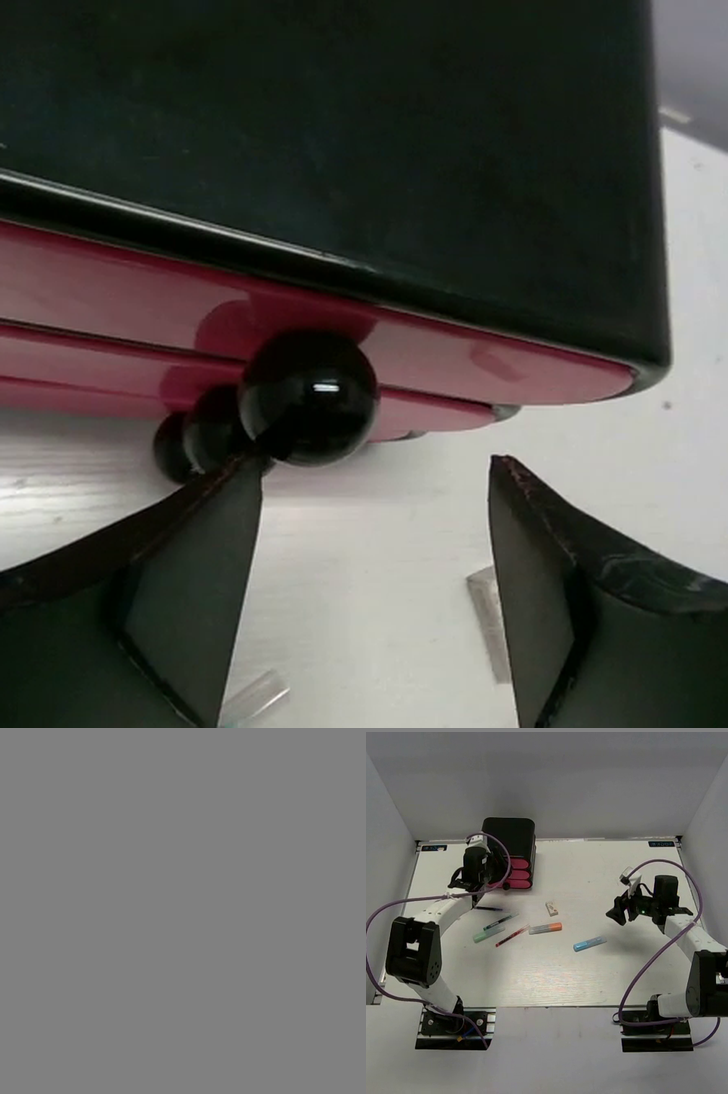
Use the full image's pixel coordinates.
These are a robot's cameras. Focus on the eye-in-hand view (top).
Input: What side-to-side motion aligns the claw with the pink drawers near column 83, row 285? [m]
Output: left 0.051
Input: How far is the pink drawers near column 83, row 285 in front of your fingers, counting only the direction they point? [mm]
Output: 6
